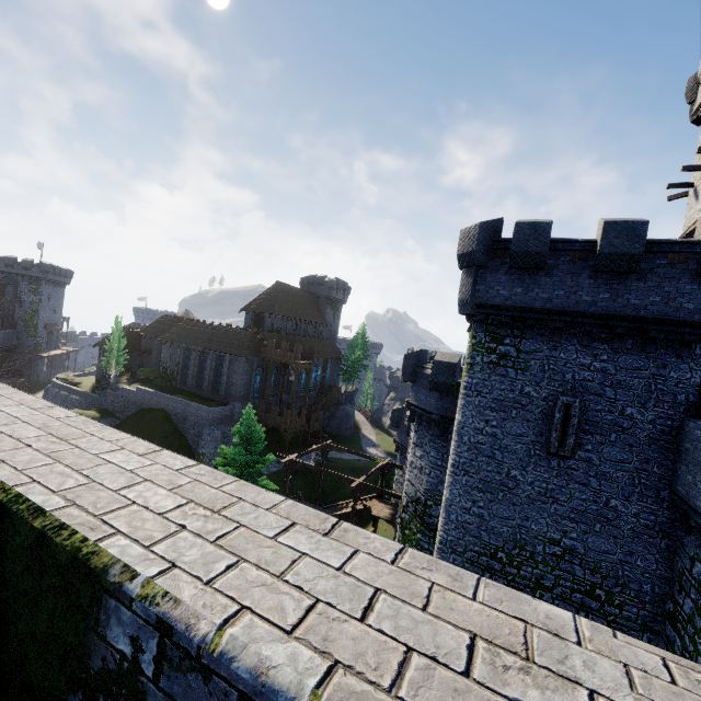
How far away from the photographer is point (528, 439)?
14688 mm

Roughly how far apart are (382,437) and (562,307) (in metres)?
56.4

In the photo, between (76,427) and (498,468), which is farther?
(498,468)

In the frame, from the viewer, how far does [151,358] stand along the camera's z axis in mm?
55094

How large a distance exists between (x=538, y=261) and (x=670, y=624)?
1363 cm

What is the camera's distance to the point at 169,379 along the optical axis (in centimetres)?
4906

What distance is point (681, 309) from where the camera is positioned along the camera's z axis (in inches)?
485

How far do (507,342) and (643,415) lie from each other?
5.40 meters

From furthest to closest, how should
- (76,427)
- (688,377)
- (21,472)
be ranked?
(688,377) > (76,427) > (21,472)

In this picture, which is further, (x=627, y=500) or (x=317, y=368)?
(x=317, y=368)

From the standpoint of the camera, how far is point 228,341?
148 feet

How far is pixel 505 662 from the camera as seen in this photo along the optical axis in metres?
1.22

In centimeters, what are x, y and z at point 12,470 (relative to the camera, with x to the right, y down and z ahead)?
(-195, 69, 202)

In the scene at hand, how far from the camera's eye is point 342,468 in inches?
1793

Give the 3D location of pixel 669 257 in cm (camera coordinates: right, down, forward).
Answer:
(1135, -329, 1246)

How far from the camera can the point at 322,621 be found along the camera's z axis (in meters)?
1.28

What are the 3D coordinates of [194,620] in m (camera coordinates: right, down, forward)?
(-0.55, 0.94, 1.23)

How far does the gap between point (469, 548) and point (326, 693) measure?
17.3 meters

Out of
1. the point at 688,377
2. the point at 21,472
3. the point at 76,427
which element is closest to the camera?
the point at 21,472

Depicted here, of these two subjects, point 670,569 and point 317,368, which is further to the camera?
point 317,368

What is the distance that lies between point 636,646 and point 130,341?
213 feet

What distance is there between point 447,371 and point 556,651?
18.7m

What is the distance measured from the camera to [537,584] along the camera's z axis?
1439 cm
